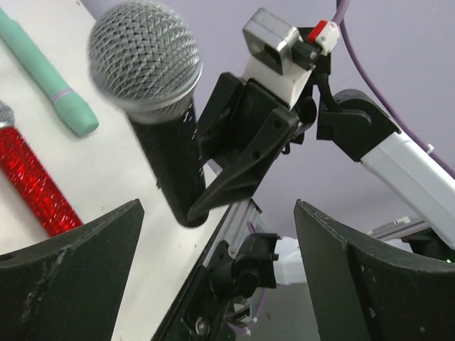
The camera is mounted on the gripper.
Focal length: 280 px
Question: what's the side-to-side gap from the fingers to the red microphone at column 21, row 166
Measure in cm. Roughly is fine. Tell me briefly.
Answer: Maybe 24 centimeters left.

Question: side-to-side offset of the mint-green microphone at column 73, row 110 from fingertips
Measure in cm. Roughly is fine. Tell me briefly.
Answer: About 23 centimeters left.

Question: How far to go forward till I'm level with the mint-green microphone at column 73, row 110? Measure in cm. Roughly is fine. Tell me briefly.
Answer: 27 centimeters more.

Question: how much do we shift the wrist sideways to center the fingers on the black glitter microphone at column 146, row 67
Measure in cm. Roughly is fine. Tell me briefly.
Answer: Just about 3 centimeters left.

